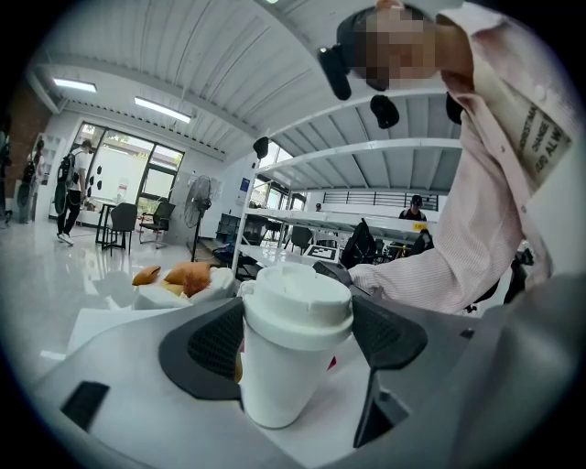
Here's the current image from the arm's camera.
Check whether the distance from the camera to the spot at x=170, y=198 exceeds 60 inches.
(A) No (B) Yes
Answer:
(B) Yes
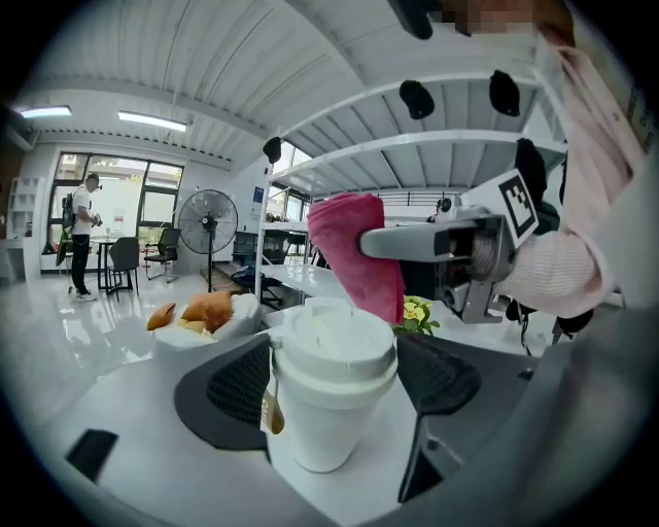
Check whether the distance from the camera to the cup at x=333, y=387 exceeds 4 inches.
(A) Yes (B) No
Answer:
(B) No
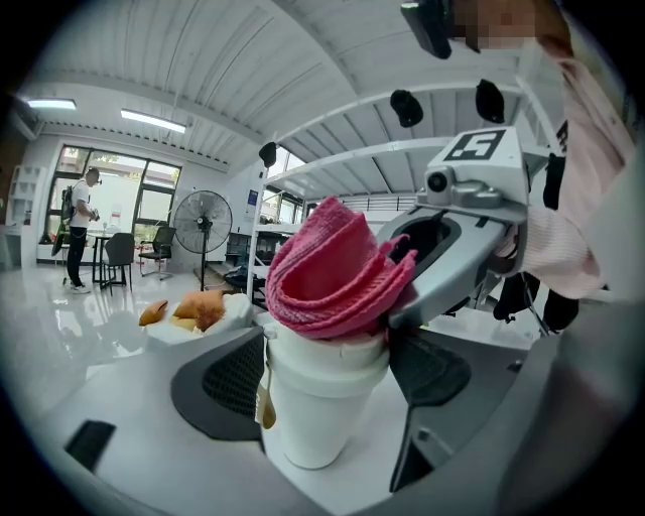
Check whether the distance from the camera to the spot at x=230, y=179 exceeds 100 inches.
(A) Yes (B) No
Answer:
(A) Yes
